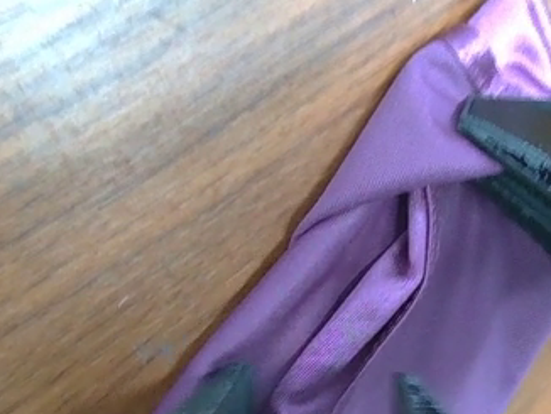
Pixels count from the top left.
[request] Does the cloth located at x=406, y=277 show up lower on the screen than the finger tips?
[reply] No.
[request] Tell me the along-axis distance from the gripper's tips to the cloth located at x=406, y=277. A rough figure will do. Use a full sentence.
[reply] Moving straight along its axis, the tool tip reaches the level of the cloth located at x=406, y=277 after 3 centimeters.
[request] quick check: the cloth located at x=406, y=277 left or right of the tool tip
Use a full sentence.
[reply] The cloth located at x=406, y=277 is positioned to the gripper's right.
